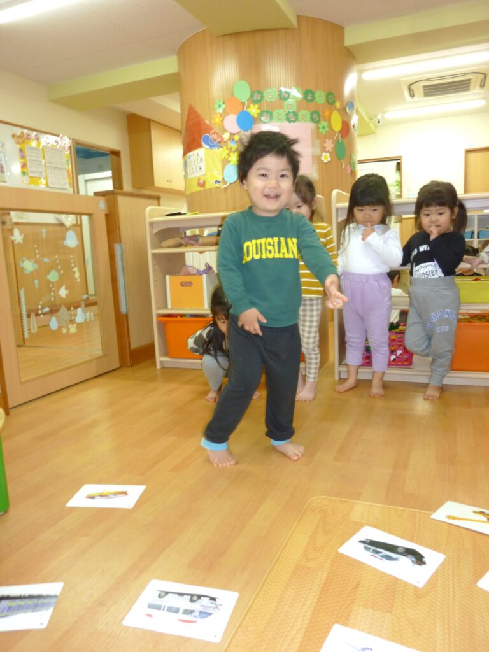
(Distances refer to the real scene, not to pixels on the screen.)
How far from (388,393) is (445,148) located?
19.5 feet

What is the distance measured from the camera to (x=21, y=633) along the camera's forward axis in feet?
3.37

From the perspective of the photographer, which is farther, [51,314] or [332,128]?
[332,128]

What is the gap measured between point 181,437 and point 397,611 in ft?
3.95

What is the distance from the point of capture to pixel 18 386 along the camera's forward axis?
258 centimetres

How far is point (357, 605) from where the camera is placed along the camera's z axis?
105 cm

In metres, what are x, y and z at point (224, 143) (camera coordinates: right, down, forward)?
(-0.15, -1.38, 3.64)

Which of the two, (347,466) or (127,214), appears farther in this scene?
(127,214)

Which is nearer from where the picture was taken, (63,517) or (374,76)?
(63,517)

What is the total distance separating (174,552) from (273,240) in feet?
3.29

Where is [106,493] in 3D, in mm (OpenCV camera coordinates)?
(-460, 555, 1598)

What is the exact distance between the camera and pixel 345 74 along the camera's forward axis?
3838 millimetres

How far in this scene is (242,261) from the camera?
64.7 inches

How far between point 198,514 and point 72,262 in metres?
2.04

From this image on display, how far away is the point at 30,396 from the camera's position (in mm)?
2652

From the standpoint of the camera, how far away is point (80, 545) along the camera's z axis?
132 centimetres

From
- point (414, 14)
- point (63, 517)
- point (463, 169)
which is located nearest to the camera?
point (63, 517)

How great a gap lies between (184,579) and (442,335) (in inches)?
68.7

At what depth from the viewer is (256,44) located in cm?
350

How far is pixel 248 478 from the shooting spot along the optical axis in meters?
1.67

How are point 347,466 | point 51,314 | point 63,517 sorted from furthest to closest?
1. point 51,314
2. point 347,466
3. point 63,517

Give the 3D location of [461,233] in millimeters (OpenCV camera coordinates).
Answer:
(1070, -454, 2373)

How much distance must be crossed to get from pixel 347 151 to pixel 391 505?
3.18m
